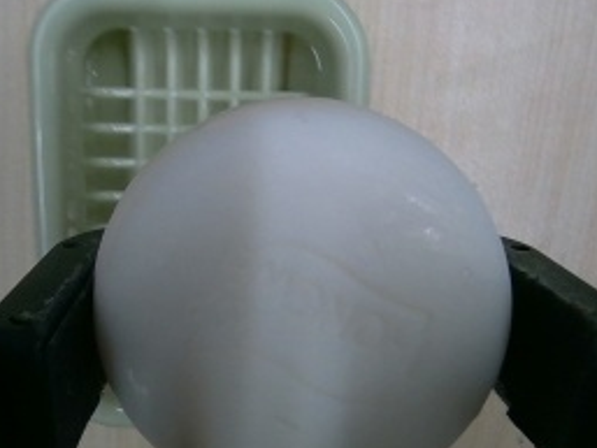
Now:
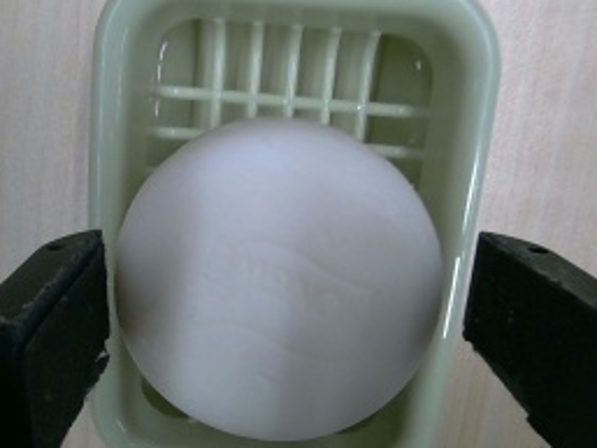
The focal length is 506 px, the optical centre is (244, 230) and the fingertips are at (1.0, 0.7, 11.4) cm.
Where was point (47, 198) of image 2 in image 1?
[9, 194]
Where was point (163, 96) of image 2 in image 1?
[97, 97]
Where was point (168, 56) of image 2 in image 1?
[97, 62]
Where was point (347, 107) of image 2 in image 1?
[253, 97]
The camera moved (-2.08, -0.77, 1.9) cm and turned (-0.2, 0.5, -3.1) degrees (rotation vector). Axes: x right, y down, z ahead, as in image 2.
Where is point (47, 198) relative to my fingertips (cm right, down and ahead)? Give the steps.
Match in image 1: (9, 194)
Lens distortion: small
With the camera's turn undone = (9, 194) rotated by (0.2, -0.5, 3.1) degrees = (6, 179)
Shift in x = 6 - 47 = -41 px
Pixels from centre = 6 - 244 = -238 px
Depth = (focal length * move right - pixels from centre * move ahead) / shift = (506 * (-2.08) - (-238) * 1.9) / (-41) = (-1052.48 - (-452.2)) / (-41) = -600.28 / (-41) = 14.6 cm
Right of the camera = (x - centre x) * depth / focal length = (47 - 244) * 14.6 / 506 = -5.7 cm
Down from the camera = (y - centre y) * depth / focal length = (198 - 230) * 14.6 / 506 = -0.9 cm
From the fingertips = (right, down, depth) - fingertips = (-5.7, -0.9, 14.6) - (1.0, 0.7, 11.4) = (-6.7, -1.6, 3.2) cm
Would the fingertips close on that exact spot? no
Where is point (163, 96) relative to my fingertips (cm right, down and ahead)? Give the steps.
Match in image 1: (97, 97)
Lens distortion: small
With the camera's turn undone = (97, 97) rotated by (0.2, -0.5, 3.1) degrees = (100, 87)
Shift in x = 100 - 163 = -63 px
Pixels from centre = 100 - 244 = -144 px
Depth = (focal length * move right - pixels from centre * move ahead) / shift = (506 * (-2.08) - (-144) * 1.9) / (-63) = (-1052.48 - (-273.6)) / (-63) = -778.88 / (-63) = 12.4 cm
Right of the camera = (x - centre x) * depth / focal length = (163 - 244) * 12.4 / 506 = -2.0 cm
Down from the camera = (y - centre y) * depth / focal length = (96 - 230) * 12.4 / 506 = -3.3 cm
From the fingertips = (right, down, depth) - fingertips = (-2.0, -3.3, 12.4) - (1.0, 0.7, 11.4) = (-3.0, -4.0, 1.0) cm
Would the fingertips close on that exact spot? no
